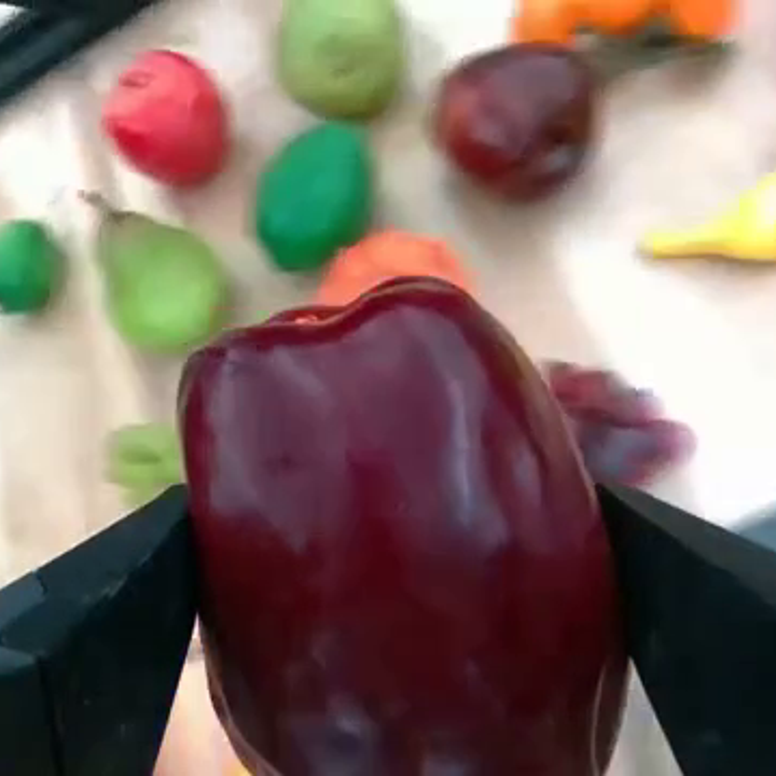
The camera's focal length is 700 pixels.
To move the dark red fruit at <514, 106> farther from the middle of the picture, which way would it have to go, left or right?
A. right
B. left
A. right
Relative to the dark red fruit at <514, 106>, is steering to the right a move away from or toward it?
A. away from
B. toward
B. toward
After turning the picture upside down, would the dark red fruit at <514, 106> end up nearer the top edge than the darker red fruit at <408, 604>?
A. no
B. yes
A. no
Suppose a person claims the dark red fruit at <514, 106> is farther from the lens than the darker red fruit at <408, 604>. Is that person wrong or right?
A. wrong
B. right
B. right
